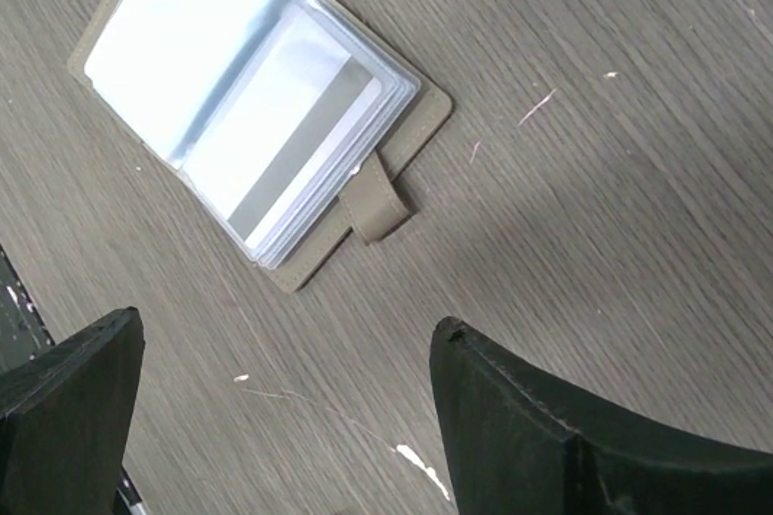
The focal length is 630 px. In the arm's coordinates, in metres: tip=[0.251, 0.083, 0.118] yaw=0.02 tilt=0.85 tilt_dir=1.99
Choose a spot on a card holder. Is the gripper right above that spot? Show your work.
Card holder: pixel (369, 209)
Where the gripper would land: (401, 271)
Offset right in the image ≈ -0.009 m
Offset up in the image ≈ 0.025 m
Image right, in the arm's axes = (cos(yaw), sin(yaw)) = (cos(0.02), sin(0.02)) = (1.000, 0.020)
Image up, in the arm's axes = (-sin(yaw), cos(yaw)) = (-0.020, 1.000)
Move = offset right × image right + offset up × image up = -0.009 × (1.000, 0.020) + 0.025 × (-0.020, 1.000) = (-0.009, 0.025) m
New position = tip + move = (0.251, 0.083) + (-0.009, 0.025) = (0.242, 0.108) m
Length of the move = √((-0.009)² + 0.025²) = 0.027 m
Lined up (within 0.02 m)? 0.027 ≥ 0.02, so no
